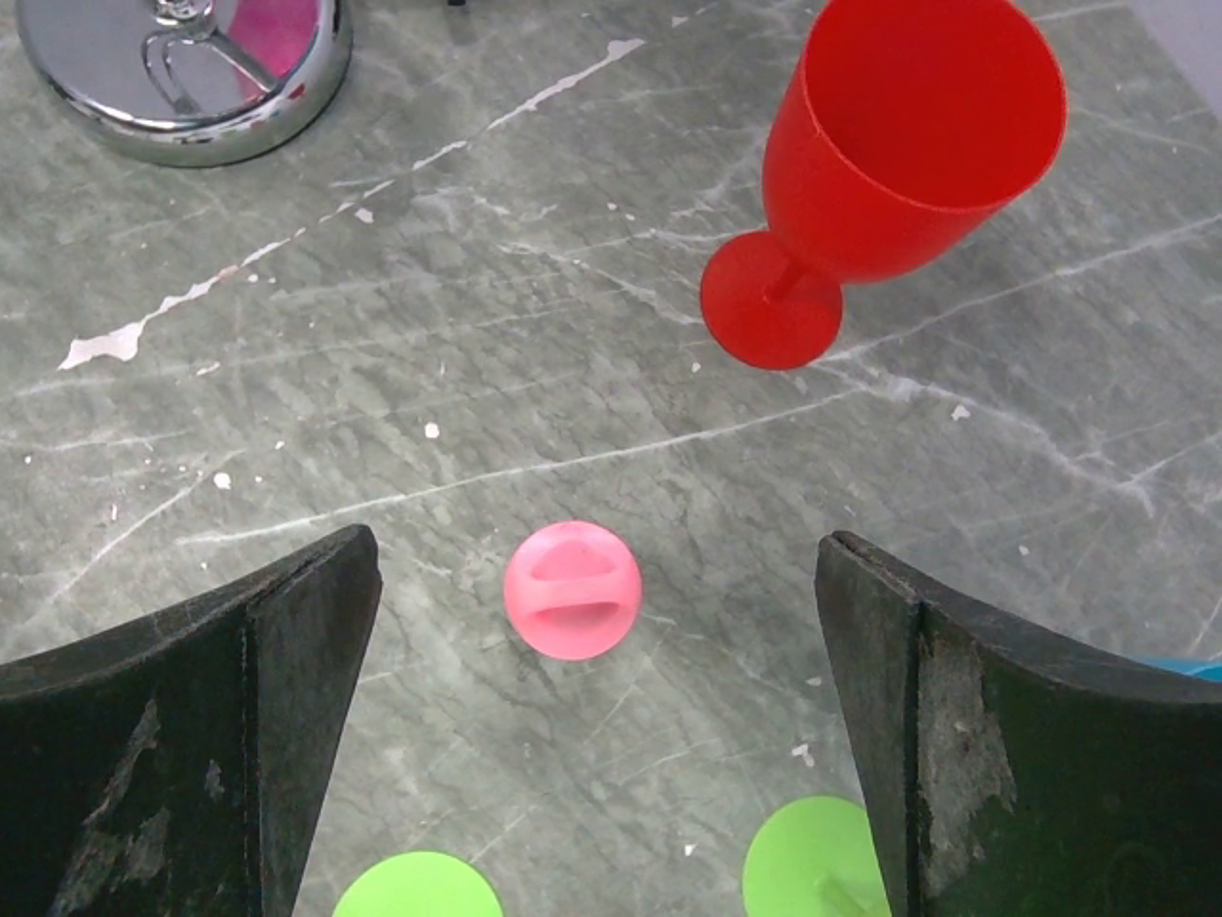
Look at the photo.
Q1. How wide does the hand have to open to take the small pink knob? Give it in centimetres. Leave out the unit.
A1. 4.0

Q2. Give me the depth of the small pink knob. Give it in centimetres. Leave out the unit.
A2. 21.8

